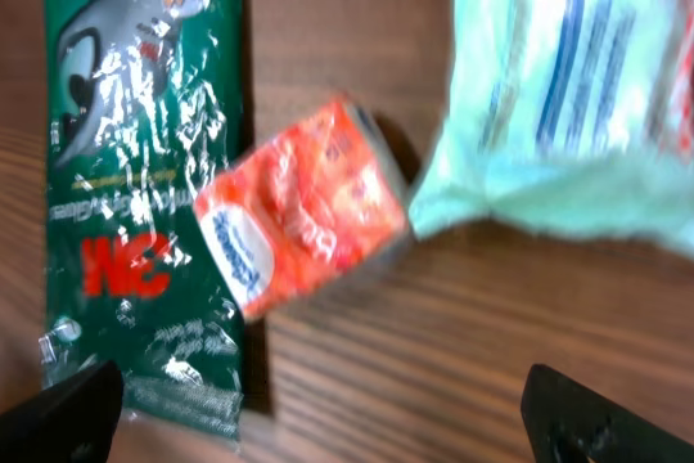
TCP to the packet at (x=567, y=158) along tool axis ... 0.031 m
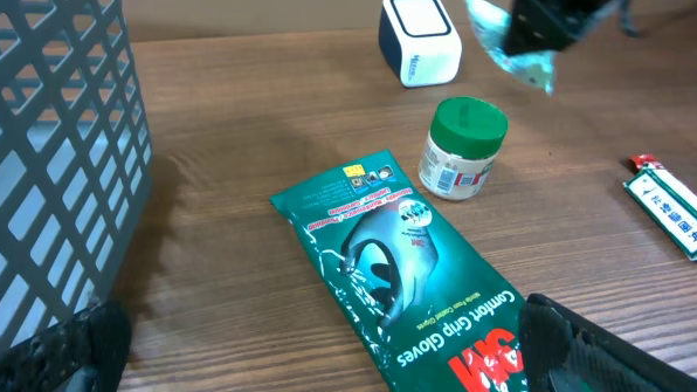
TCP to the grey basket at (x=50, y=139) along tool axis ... 0.111 m
